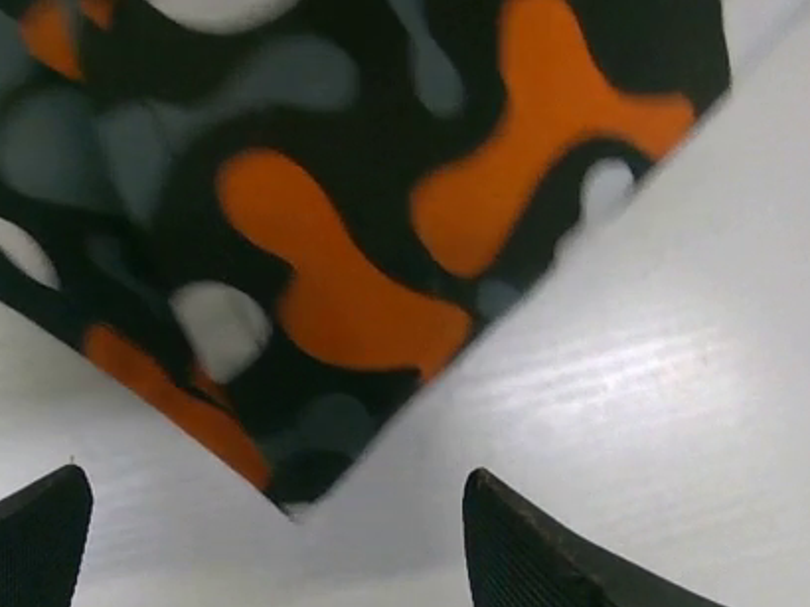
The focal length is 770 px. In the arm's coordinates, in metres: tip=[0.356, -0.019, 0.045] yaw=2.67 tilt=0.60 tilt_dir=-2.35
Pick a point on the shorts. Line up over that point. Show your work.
Shorts: at (323, 173)
Going straight down, the gripper lands at: (274, 475)
Offset right in the image ≈ 0.007 m
Offset up in the image ≈ 0.057 m
Image right, in the arm's axes = (cos(yaw), sin(yaw)) = (cos(2.67), sin(2.67)) = (-0.891, 0.454)
Image up, in the arm's axes = (-sin(yaw), cos(yaw)) = (-0.454, -0.891)
Move = offset right * image right + offset up * image up = 0.007 * (-0.891, 0.454) + 0.057 * (-0.454, -0.891) = (-0.032, -0.048) m
New position = tip + move = (0.356, -0.019) + (-0.032, -0.048) = (0.324, -0.067) m
Distance to move = sqrt((-0.032)^2 + (-0.048)^2) = 0.058 m
Lined up before the move (within 0.02 m)? 0.058 >= 0.02, so no
